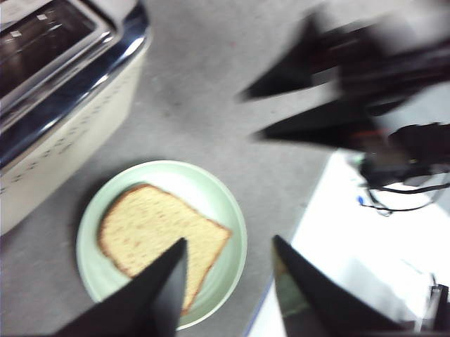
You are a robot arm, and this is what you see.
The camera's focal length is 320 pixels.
Input: My fingers need to get to the toaster seen at 56,140. Left or right, up or down, forward or back, by how much each (centimeters)? No need to be exact.
Output: 13 centimetres to the left, 1 centimetre up and 13 centimetres forward.
Input: how far do the fingers have to go forward to get to the plate seen at 211,189
(Unit: centimeters) No need to be exact.
Output: 31 centimetres.
Input: does the gripper need to shift left to line up with the plate seen at 211,189
Output: Yep.
